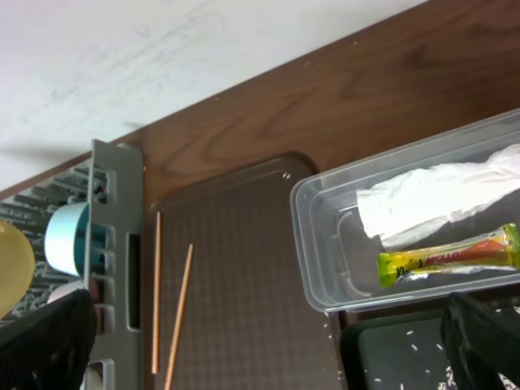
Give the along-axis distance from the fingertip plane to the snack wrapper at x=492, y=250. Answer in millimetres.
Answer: It's 212 millimetres.
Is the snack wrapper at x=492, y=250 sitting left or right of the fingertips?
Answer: That's right.
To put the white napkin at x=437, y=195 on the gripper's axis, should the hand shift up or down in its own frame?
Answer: The gripper should go down.
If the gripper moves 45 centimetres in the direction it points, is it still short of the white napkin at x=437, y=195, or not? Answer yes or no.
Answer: no
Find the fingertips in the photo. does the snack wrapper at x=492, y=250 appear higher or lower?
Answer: In the photo, the snack wrapper at x=492, y=250 appears higher than the fingertips.
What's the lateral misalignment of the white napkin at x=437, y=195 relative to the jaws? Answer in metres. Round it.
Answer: Just about 0.18 metres right.
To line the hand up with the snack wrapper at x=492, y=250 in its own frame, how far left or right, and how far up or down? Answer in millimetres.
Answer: Shift 217 millimetres right and 118 millimetres down.
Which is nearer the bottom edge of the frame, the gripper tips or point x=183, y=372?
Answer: Point x=183, y=372 is closer to the bottom edge than the gripper tips.
